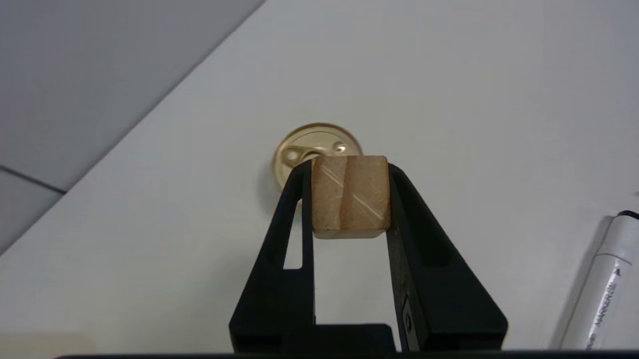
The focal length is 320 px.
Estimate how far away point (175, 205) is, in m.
0.278
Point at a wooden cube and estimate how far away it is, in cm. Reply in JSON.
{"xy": [349, 177], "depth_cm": 10.5}
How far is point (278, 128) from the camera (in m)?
0.297
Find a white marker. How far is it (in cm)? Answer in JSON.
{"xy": [593, 314], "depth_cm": 19.3}
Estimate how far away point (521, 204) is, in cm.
23.9
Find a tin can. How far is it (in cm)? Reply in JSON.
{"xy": [318, 140], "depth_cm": 24.3}
